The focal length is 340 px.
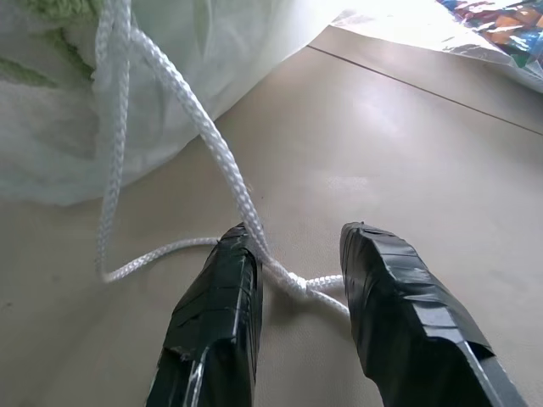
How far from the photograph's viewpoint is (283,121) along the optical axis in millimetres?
170

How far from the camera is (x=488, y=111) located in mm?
191

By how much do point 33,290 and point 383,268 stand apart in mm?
105

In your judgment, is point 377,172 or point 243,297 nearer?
point 243,297

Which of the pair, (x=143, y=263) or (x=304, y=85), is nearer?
(x=143, y=263)

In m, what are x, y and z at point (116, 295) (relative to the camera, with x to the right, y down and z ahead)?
(-0.047, 0.029, 0.104)

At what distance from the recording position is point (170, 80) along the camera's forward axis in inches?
2.75

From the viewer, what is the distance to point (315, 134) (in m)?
0.166

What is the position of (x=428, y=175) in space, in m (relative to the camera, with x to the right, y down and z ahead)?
(0.075, -0.013, 0.154)

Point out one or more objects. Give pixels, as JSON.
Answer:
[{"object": "white cord", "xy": [212, 145]}]

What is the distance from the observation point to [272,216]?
12.9 centimetres

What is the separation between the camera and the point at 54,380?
0.089 m

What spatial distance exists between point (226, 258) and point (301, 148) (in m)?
0.095

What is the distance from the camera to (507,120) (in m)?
0.187

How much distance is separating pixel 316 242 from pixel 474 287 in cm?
5.8

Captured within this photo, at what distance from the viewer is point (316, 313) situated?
0.105 meters

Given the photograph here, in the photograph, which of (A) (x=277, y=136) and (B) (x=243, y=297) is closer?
(B) (x=243, y=297)

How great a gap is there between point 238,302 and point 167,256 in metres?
0.057
